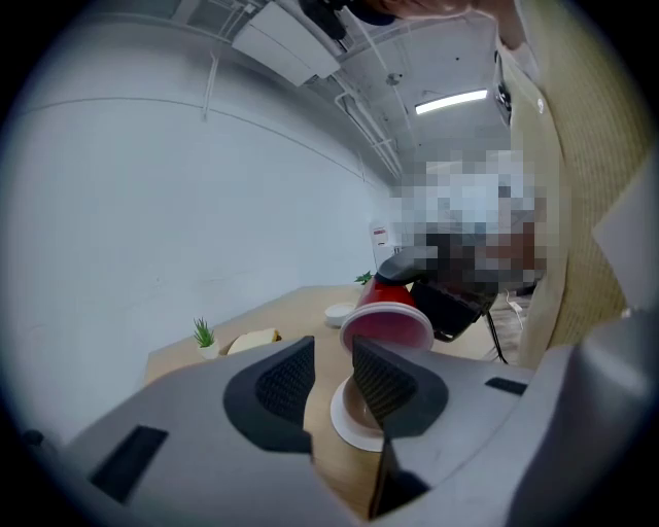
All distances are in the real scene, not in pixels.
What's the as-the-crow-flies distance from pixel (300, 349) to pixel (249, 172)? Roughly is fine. 4 ft
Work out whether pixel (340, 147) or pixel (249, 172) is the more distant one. Pixel (340, 147)
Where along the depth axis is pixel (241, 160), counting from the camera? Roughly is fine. 3 ft
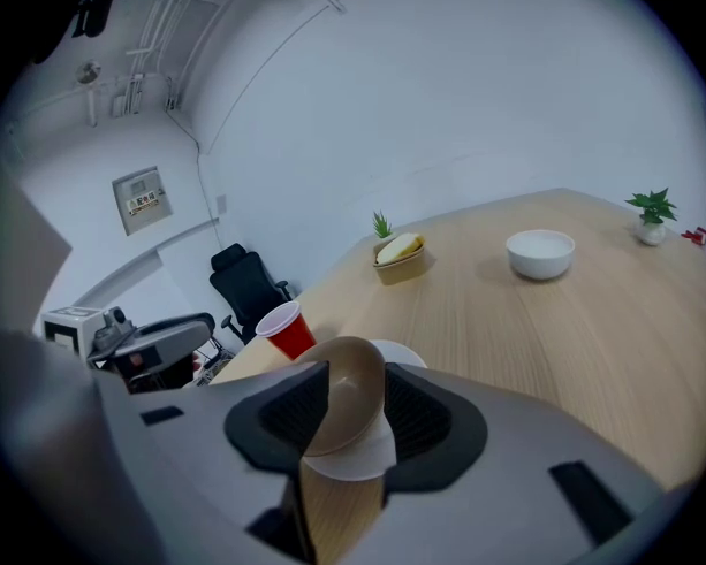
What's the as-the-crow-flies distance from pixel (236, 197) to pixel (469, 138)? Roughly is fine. 6 ft
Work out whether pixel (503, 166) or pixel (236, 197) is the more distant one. Pixel (236, 197)
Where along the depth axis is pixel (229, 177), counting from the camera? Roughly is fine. 4 ft
